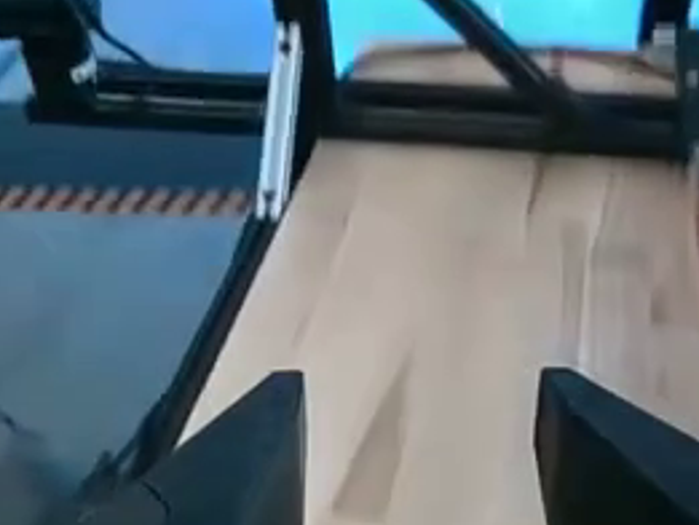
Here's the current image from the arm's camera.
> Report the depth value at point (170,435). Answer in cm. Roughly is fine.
52 cm.
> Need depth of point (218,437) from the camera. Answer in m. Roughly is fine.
Roughly 0.08 m.
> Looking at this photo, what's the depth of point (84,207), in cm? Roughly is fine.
About 206 cm.
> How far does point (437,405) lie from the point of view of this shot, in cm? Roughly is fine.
It's about 52 cm away.
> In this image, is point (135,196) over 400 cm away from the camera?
No
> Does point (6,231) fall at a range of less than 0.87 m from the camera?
No
